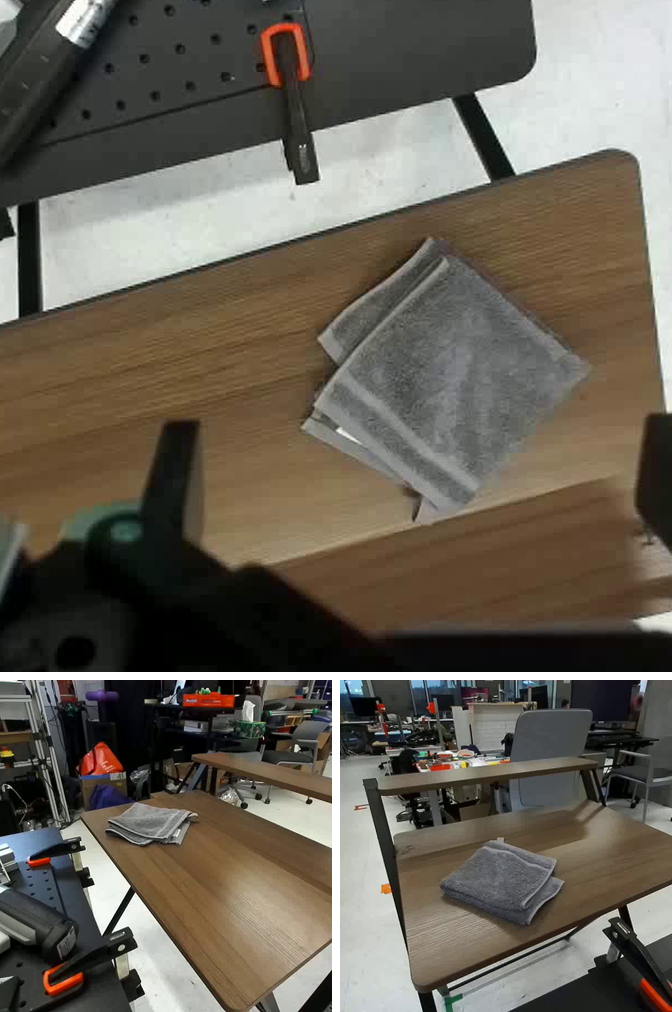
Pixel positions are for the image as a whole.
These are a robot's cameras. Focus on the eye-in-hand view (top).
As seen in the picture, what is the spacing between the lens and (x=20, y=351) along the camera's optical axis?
25.53 inches

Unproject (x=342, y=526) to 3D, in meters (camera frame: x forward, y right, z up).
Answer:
(0.738, 0.005, -0.174)

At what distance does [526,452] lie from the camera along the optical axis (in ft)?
2.37

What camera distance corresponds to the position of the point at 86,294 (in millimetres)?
1427

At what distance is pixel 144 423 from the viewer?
68.0 cm

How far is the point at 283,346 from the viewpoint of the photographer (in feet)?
2.18

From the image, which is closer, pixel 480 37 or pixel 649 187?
pixel 480 37

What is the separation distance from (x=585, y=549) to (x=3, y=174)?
23.93 inches

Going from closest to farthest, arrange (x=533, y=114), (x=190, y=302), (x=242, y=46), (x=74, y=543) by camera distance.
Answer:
1. (x=74, y=543)
2. (x=242, y=46)
3. (x=190, y=302)
4. (x=533, y=114)

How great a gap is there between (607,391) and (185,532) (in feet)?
2.09

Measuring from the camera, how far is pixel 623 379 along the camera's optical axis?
70.4 centimetres

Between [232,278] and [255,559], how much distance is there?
0.900 feet

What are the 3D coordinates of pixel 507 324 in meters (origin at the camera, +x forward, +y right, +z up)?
(0.667, 0.138, 0.009)

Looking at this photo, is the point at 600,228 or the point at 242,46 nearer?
the point at 242,46

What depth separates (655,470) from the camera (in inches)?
6.25

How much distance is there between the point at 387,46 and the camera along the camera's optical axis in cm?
59.2

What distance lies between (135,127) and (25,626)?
537 mm
